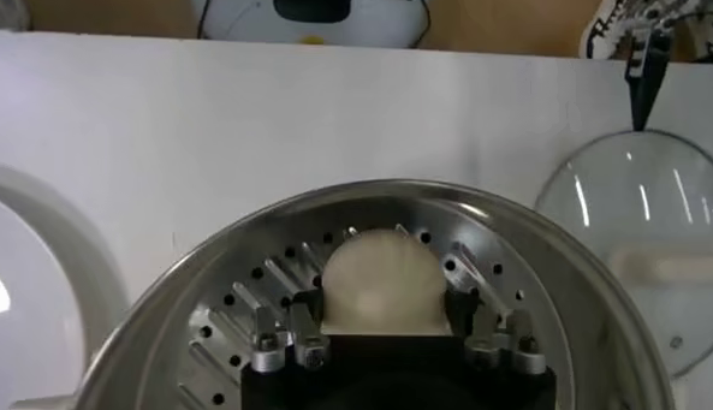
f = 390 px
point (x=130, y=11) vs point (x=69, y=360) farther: Point (x=130, y=11).
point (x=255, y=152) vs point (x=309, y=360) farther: Point (x=255, y=152).
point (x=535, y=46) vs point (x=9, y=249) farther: Point (x=535, y=46).
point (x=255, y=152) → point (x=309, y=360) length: 27.5 cm.
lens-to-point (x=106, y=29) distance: 88.1 cm.
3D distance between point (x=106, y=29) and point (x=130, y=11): 6.6 cm.
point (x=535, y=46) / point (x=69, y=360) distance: 117.2 cm.
